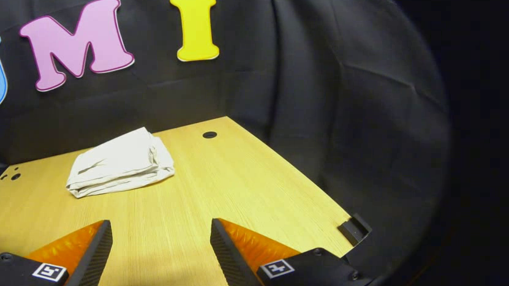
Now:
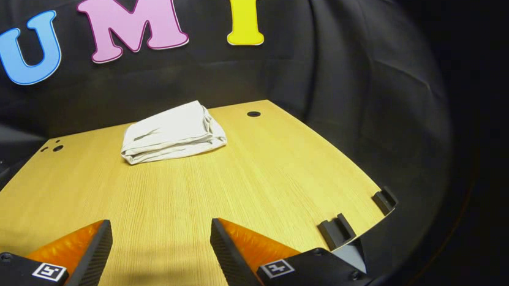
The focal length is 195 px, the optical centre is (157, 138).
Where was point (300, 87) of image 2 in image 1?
[262, 101]
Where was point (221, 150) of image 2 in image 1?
[168, 181]
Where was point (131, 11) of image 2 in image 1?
[72, 32]
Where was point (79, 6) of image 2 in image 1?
[22, 30]
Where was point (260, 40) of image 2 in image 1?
[214, 53]
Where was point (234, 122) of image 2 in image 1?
[187, 146]
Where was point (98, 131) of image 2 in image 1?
[52, 159]
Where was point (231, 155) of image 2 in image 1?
[177, 186]
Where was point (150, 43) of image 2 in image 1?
[94, 66]
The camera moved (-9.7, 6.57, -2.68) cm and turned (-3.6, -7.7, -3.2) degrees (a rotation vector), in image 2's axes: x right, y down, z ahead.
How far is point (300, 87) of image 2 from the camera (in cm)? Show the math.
Match in image 1: (262, 101)
Lens distortion: too large to triangulate
Estimated depth ≈ 73.3 cm
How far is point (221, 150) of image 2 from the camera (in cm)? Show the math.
Match in image 1: (168, 181)
Lens distortion: too large to triangulate
Estimated depth ≈ 57.2 cm
